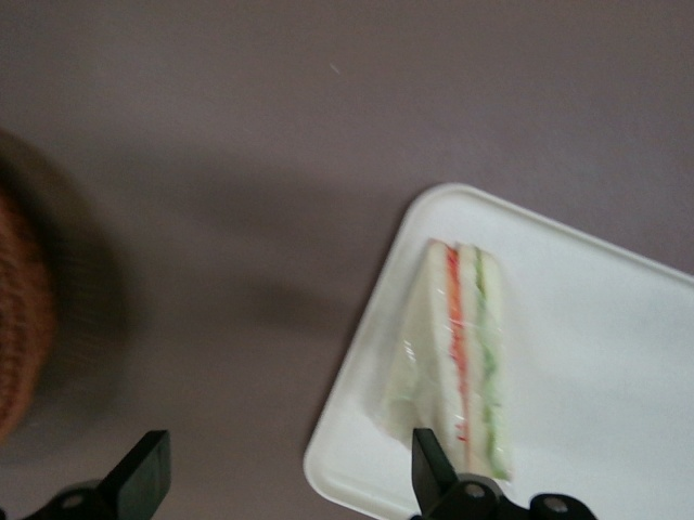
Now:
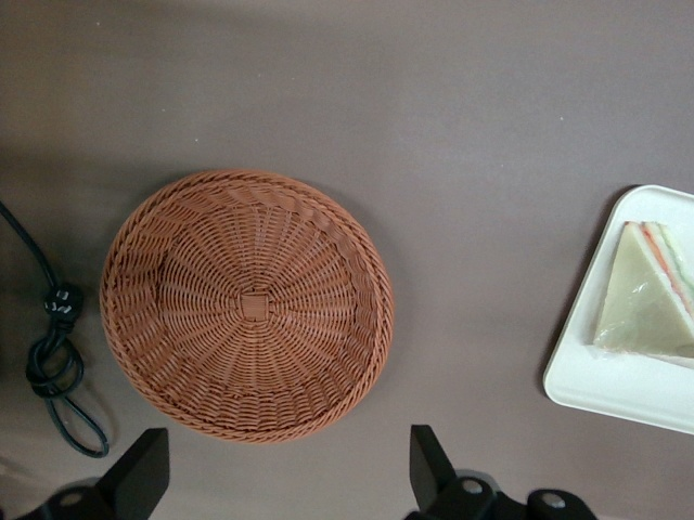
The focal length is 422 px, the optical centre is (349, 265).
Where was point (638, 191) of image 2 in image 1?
[444, 193]
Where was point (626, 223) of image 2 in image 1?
[430, 242]
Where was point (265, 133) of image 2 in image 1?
out of view
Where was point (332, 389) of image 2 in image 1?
out of view
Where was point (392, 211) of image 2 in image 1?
[92, 176]
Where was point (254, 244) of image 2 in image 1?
out of view
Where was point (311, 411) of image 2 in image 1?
out of view
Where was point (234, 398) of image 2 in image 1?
out of view
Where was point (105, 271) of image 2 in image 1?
out of view
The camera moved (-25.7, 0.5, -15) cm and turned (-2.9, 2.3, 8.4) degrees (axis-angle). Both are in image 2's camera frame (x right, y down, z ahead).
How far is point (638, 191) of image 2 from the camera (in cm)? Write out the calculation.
In image 1: (444, 193)
Lens distortion: small
Without the rotation = (444, 193) rotated by (2.9, -2.3, -8.4) degrees = (414, 160)
Disparity in x = 414 - 638 = -224 px
Pixels from centre = 414 - 349 = 65 px
Depth = (focal length * move right - pixels from centre * move ahead) / disparity = (422 * (-25.7) - 65 * (-15)) / (-224) = (-10845.4 - (-975)) / (-224) = -9870.4 / (-224) = 44.1 cm
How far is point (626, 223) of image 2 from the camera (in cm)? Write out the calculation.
In image 1: (430, 242)
Lens distortion: small
Without the rotation = (430, 242) rotated by (2.9, -2.3, -8.4) degrees = (407, 210)
Disparity in x = 407 - 626 = -219 px
Pixels from centre = 407 - 349 = 58 px
Depth = (focal length * move right - pixels from centre * move ahead) / disparity = (422 * (-25.7) - 58 * (-15)) / (-219) = (-10845.4 - (-870)) / (-219) = -9975.4 / (-219) = 45.5 cm
